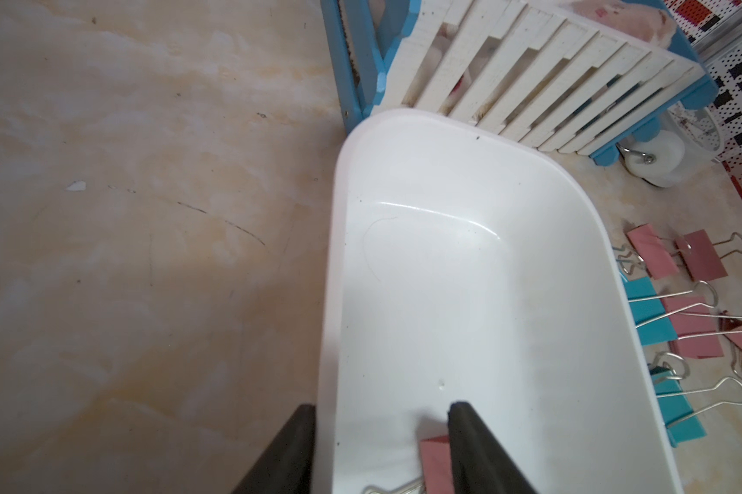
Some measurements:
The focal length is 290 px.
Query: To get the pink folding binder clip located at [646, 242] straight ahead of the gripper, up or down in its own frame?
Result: down
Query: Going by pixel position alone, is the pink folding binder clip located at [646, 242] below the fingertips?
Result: no
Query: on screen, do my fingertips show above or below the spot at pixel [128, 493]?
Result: above
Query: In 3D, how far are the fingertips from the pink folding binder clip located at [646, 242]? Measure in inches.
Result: roughly 13.3 inches
